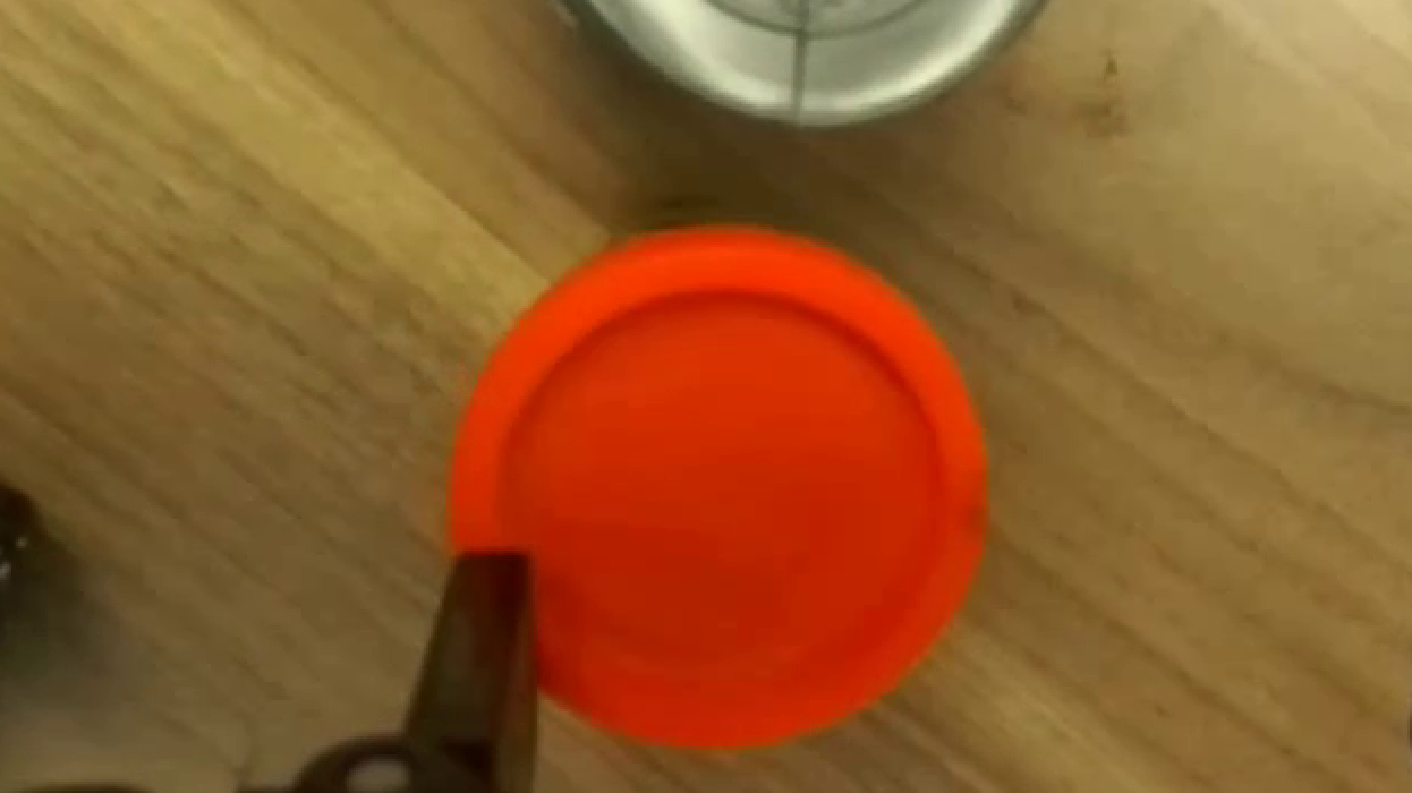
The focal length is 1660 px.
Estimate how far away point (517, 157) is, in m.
0.202
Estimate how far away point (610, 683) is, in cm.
16.2
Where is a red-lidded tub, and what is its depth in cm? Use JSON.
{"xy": [730, 476], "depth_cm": 15.7}
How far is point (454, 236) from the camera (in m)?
0.204
